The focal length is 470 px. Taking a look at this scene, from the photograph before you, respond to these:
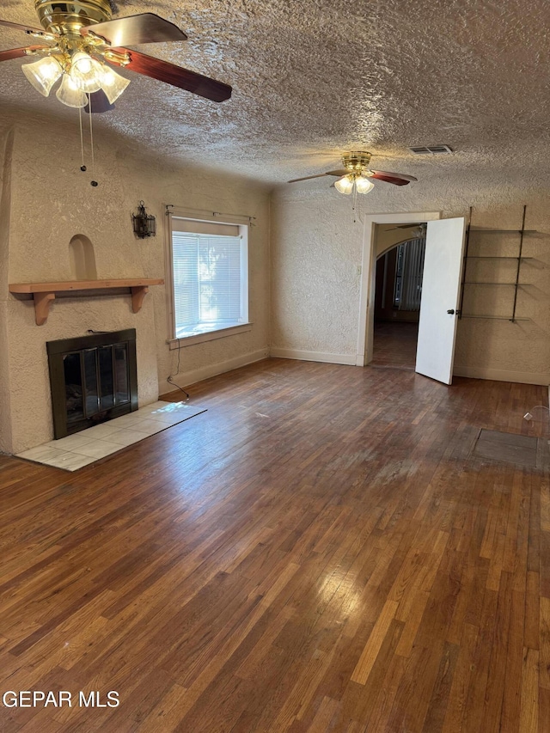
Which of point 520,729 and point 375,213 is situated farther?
point 375,213

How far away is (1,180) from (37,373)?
4.71 feet

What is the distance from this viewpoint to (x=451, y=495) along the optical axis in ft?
10.1

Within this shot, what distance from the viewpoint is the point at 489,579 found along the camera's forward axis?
227cm

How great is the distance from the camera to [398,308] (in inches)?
457

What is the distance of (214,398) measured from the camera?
519 cm

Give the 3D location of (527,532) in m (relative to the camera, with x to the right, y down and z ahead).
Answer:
(1.44, 0.95, 2.68)

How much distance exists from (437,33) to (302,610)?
2.60 meters

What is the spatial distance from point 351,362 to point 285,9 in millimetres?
5295

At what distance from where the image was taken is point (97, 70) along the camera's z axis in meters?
1.80

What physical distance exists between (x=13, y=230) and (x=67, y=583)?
99.9 inches

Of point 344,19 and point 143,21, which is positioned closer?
point 143,21

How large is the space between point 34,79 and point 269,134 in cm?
227

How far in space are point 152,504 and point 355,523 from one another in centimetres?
125

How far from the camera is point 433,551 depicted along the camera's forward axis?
97.7 inches

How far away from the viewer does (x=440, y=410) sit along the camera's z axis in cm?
484

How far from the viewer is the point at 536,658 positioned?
1.81 meters

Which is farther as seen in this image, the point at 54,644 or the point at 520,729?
the point at 54,644

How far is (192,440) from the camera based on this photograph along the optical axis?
397cm

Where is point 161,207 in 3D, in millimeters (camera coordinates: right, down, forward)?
(-1201, -1689, 4969)

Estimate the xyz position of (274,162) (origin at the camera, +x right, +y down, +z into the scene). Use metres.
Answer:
(0.00, -2.12, 4.88)

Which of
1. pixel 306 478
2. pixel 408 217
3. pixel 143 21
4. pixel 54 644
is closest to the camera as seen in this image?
pixel 143 21

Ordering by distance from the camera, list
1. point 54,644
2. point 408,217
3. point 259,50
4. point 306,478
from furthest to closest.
point 408,217 > point 306,478 > point 259,50 > point 54,644
